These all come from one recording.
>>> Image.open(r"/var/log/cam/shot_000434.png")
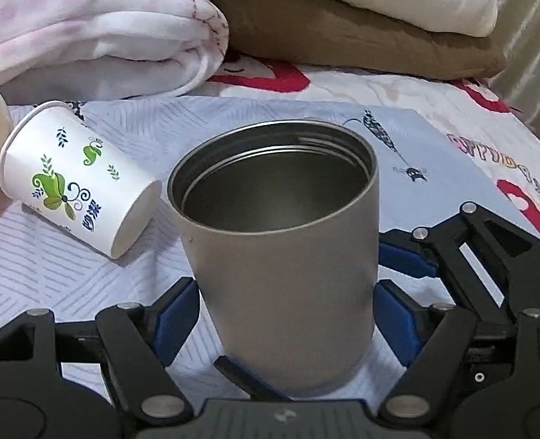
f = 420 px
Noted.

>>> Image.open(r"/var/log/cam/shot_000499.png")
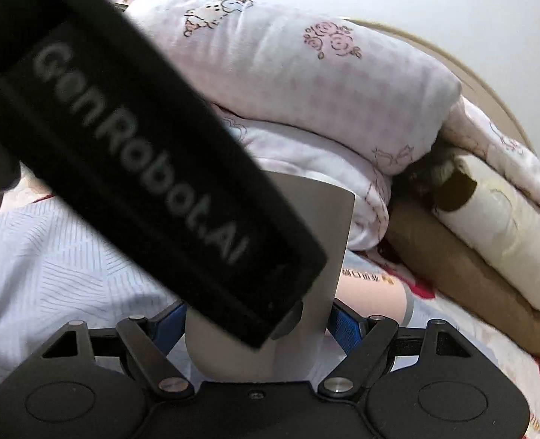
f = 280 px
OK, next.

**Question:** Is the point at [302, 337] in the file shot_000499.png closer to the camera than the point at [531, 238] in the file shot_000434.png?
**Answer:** Yes.

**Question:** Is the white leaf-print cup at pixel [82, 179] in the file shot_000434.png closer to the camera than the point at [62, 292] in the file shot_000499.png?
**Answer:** No.

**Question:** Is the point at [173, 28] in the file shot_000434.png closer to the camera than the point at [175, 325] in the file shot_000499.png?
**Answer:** No.

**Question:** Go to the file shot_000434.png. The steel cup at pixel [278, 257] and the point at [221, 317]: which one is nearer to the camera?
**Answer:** The steel cup at pixel [278, 257].

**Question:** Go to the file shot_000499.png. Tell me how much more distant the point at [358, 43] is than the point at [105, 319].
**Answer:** Approx. 6.3 in.

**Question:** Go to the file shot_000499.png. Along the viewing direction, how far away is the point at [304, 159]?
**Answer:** Approx. 14.6 in.

